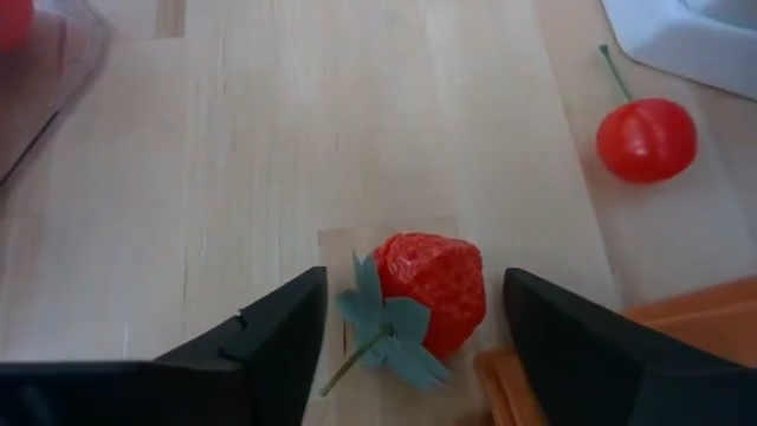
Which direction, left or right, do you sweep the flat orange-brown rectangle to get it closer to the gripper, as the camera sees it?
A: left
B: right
A
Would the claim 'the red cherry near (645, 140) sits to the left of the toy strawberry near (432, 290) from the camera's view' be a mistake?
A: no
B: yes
B
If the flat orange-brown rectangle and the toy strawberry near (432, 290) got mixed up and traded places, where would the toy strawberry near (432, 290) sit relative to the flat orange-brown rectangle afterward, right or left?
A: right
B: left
A
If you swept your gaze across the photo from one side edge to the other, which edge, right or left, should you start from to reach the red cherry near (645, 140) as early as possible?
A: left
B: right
B
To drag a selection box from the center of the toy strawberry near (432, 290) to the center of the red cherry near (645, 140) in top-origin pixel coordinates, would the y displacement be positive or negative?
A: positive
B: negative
B
